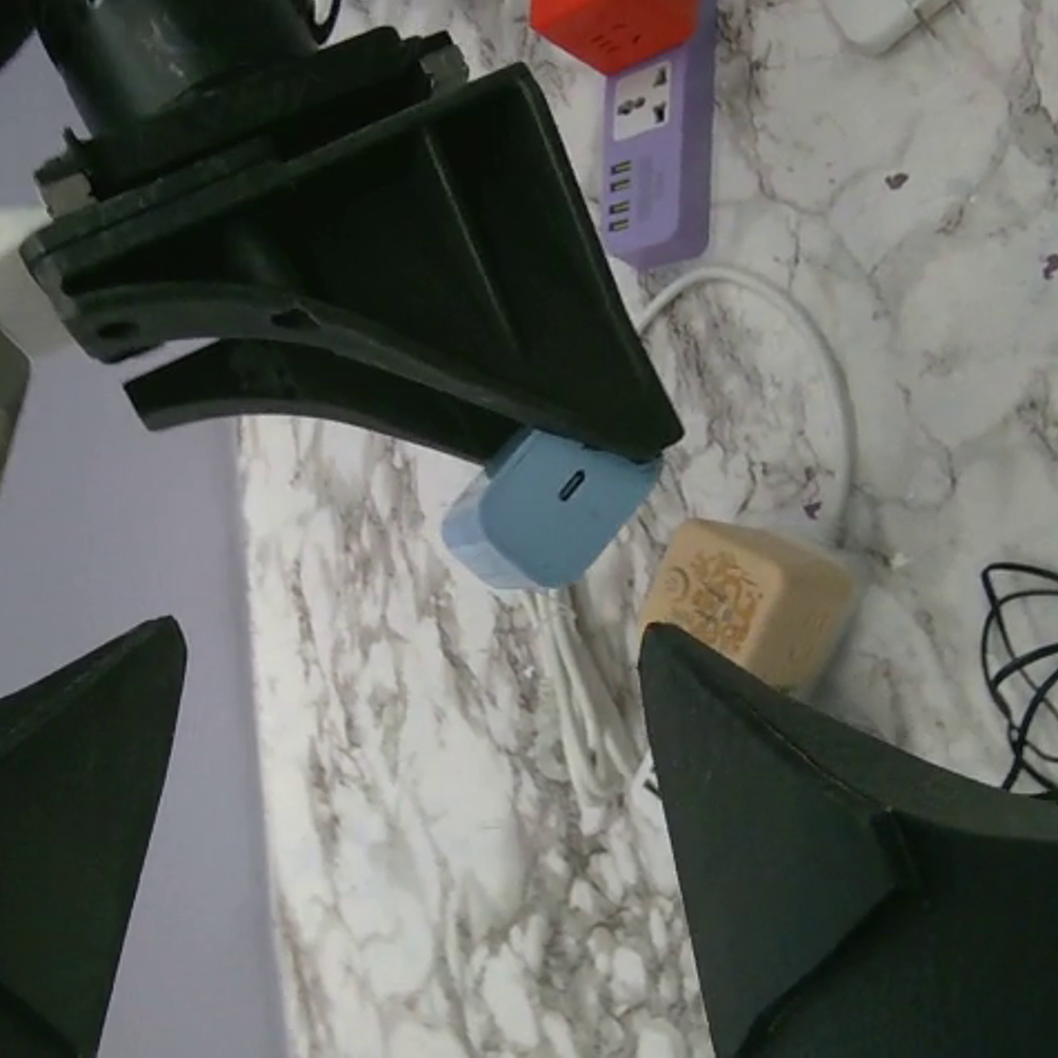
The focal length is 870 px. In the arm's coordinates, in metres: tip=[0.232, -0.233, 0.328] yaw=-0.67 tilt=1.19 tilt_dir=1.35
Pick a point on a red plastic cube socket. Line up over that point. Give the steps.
Red plastic cube socket: at (612, 30)
Where the gripper would land: (982, 640)
Error right in the picture ~ -0.121 m
Error up in the picture ~ 0.302 m
Picture right, in the arm's axes = (cos(yaw), sin(yaw)) = (cos(-0.67), sin(-0.67)) = (0.784, -0.621)
Picture up, in the arm's axes = (-sin(yaw), cos(yaw)) = (0.621, 0.784)
Move = error right * picture right + error up * picture up = -0.121 * (0.784, -0.621) + 0.302 * (0.621, 0.784) = (0.093, 0.312) m
Goal = tip + move = (0.232, -0.233) + (0.093, 0.312) = (0.325, 0.079) m
Distance to move = sqrt(0.093**2 + 0.312**2) = 0.326 m
Lined up before the move (within 0.02 m)? 0.326 >= 0.02, so no
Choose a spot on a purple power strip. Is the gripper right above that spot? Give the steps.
Purple power strip: at (656, 170)
Where the gripper would land: (982, 640)
Error right in the picture ~ -0.121 m
Error up in the picture ~ 0.242 m
Picture right, in the arm's axes = (cos(yaw), sin(yaw)) = (cos(-0.67), sin(-0.67)) = (0.784, -0.621)
Picture up, in the arm's axes = (-sin(yaw), cos(yaw)) = (0.621, 0.784)
Move = error right * picture right + error up * picture up = -0.121 * (0.784, -0.621) + 0.242 * (0.621, 0.784) = (0.055, 0.265) m
Goal = tip + move = (0.232, -0.233) + (0.055, 0.265) = (0.287, 0.032) m
Distance to move = sqrt(0.055**2 + 0.265**2) = 0.271 m
Lined up (within 0.02 m)? 0.271 >= 0.02, so no
